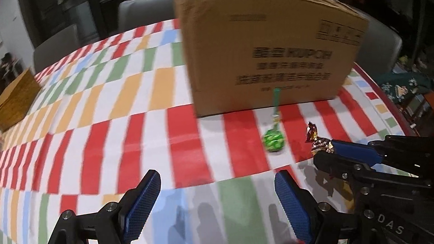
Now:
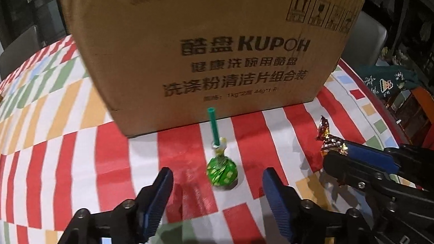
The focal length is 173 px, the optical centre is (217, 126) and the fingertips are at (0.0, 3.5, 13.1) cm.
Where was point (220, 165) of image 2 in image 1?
[275, 132]
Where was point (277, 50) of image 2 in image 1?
[310, 57]
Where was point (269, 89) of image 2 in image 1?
[304, 86]
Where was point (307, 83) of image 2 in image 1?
[329, 83]
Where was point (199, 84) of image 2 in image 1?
[260, 78]
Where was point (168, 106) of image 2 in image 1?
[237, 92]
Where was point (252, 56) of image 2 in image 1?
[295, 61]
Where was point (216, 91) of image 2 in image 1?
[269, 84]
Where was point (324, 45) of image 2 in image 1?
[341, 55]
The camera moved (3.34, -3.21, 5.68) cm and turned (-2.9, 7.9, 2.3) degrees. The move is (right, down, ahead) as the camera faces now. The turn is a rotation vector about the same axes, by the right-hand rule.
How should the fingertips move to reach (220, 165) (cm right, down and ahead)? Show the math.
Match in image 1: (275, 132)
Lens distortion: small
Corrected for the turn = (275, 132) rotated by (2.9, -7.9, -2.3) degrees = (249, 121)
Disparity in y = 121 - 165 = -44 px
Pixels from centre = 121 - 126 = -5 px
Depth = (focal length · move down - pixels from centre · move ahead) / disparity = (173 · (-3.21) - (-5) · 5.68) / (-44) = (-555.33 - (-28.4)) / (-44) = -526.93 / (-44) = 12.0 cm
Right of the camera = (x - centre x) · depth / focal length = (220 - 217) · 12.0 / 173 = 0.2 cm
Down from the camera = (y - centre y) · depth / focal length = (165 - 126) · 12.0 / 173 = 2.7 cm
Offset = (right, down, depth) - fingertips = (0.2, 2.7, 12.0) - (0.0, 3.5, 13.1) = (0.2, -0.8, -1.1) cm
Between the fingers? yes
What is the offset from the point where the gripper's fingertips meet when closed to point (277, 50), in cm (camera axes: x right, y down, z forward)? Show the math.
Match in image 1: (310, 57)
Lens distortion: too large to triangulate
Depth by eye ≈ 11.6 cm
Right of the camera ≈ 4.5 cm
Down from the camera ≈ -5.7 cm
Offset = (right, down, depth) - fingertips = (4.5, -5.7, 11.6) - (0.0, 3.5, 13.1) = (4.5, -9.2, -1.5) cm
Between the fingers? no
